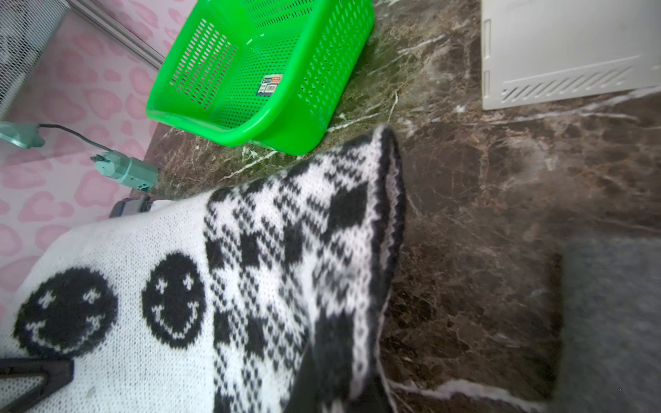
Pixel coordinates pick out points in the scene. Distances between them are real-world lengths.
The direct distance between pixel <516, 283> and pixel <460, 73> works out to 174 mm.
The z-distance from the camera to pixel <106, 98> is 611 mm.
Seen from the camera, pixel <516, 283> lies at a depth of 150 mm.
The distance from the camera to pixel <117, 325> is 166 mm.
